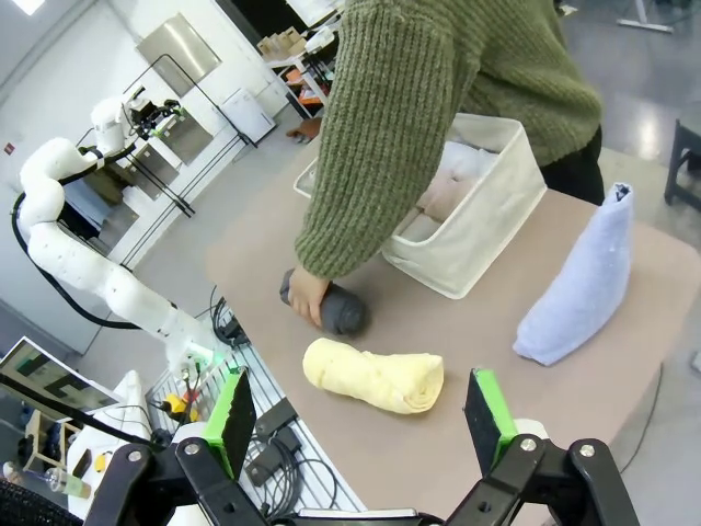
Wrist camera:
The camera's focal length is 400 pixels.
straight-line distance the yellow roll at (374, 376) to the pale pink roll at (448, 194) - 0.376m
the spot at pixel (648, 260)-to-spot at pixel (66, 113) depth gap - 2.727m
the pale pink roll at (448, 194) camera distance - 0.722m
